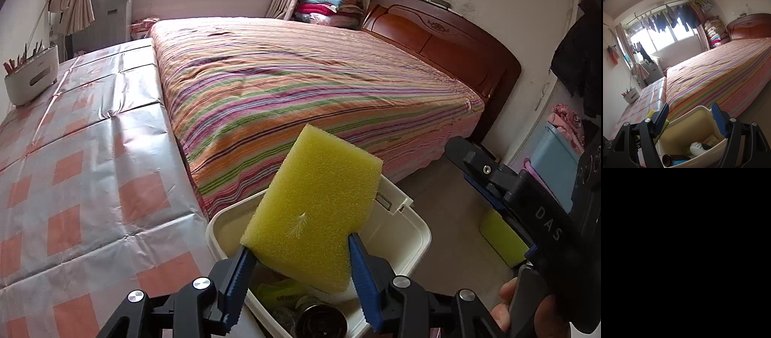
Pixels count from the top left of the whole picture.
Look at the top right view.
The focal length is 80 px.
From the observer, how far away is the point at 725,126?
0.221ft

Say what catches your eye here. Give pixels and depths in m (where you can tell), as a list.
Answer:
- white fluffy wad [698,147]: 0.175 m
- dark brown glass bottle [675,160]

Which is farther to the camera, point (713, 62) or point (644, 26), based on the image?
point (644, 26)

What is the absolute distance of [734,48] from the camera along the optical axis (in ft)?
2.984

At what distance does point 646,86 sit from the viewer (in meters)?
2.124

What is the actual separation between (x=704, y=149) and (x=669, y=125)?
0.157 m

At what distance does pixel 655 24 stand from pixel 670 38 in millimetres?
858

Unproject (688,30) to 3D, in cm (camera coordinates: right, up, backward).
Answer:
(2.5, 176.5, -222.5)

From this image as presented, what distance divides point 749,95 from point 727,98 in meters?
0.247

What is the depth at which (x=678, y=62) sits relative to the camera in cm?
278.5

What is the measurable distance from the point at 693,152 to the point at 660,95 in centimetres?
47.5

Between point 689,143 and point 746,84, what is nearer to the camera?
point 689,143

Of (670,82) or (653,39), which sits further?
(653,39)

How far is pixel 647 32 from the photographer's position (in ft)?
7.111

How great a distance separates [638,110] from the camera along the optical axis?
0.517 m

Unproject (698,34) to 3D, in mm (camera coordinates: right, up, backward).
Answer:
(427, 1834, -2491)

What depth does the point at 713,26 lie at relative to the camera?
6.246ft

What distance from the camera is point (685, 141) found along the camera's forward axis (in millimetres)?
289
